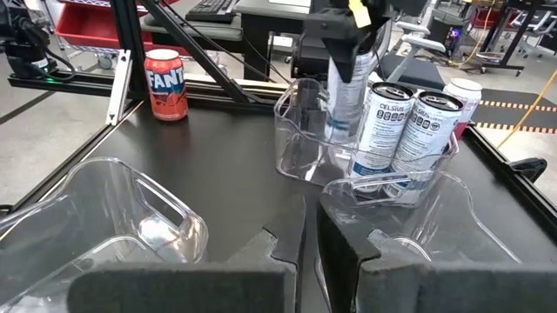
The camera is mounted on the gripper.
**To shift the view from the slim white soda can at column 341, row 83 toward the orange-red can at column 166, row 83, should the camera pan right or left? Return JSON.**
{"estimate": "left"}

**Which side of the orange-red can at column 166, row 83, left or right from the camera's view, can a gripper come in from sideways with no risk of bumping the slim white soda can at column 341, row 83? Return JSON.**
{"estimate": "left"}

